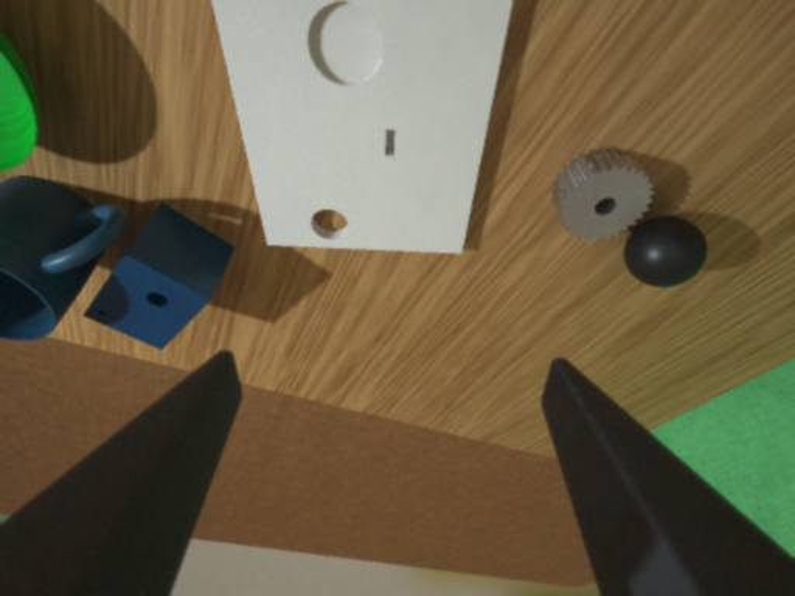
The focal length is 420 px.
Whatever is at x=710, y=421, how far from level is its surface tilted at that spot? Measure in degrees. 90 degrees
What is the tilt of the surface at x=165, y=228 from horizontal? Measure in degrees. 90 degrees
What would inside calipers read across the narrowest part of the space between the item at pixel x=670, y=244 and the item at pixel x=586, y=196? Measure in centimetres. 1 centimeter
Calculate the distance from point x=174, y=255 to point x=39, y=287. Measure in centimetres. 6 centimeters
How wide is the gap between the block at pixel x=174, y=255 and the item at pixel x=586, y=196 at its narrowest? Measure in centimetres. 20 centimeters
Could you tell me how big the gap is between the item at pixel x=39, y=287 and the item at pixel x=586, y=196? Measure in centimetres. 24 centimeters
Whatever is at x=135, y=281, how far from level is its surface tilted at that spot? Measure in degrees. 0 degrees
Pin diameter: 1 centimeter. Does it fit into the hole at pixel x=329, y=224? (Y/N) Y
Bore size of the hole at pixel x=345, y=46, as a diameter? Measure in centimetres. 3 centimeters
